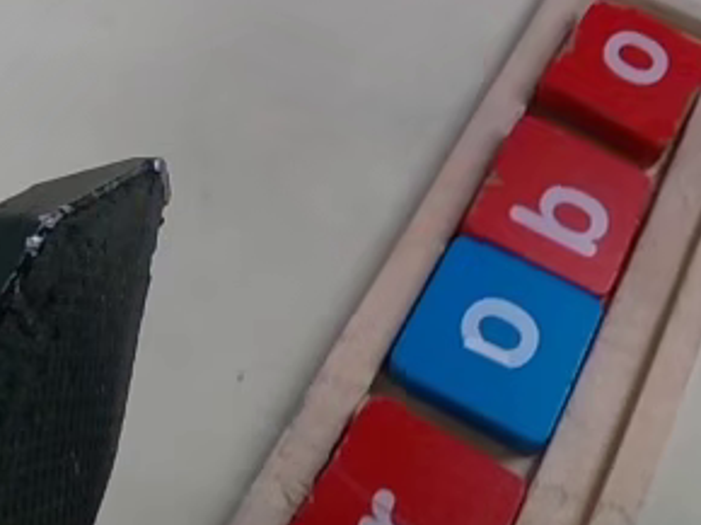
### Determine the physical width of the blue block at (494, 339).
That'd be about 3.2 centimetres.

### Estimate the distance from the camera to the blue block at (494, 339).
17.2 centimetres, roughly.

